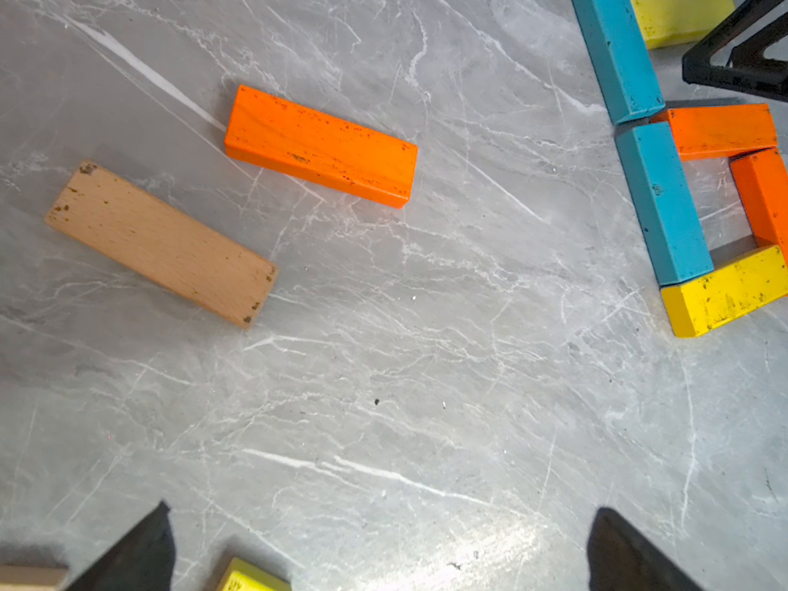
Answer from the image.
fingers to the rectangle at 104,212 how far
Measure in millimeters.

I estimate 161mm.

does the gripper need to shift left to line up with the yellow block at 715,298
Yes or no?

no

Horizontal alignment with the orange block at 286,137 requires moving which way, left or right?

Left, that's it.

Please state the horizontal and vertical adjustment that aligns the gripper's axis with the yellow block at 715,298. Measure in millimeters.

It's 194mm to the right and 38mm down in the gripper's frame.

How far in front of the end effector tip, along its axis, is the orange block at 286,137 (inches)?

5.8in along the approach axis.

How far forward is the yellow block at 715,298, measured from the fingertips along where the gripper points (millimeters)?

Roughly 166mm.

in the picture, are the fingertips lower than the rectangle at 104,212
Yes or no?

Yes.

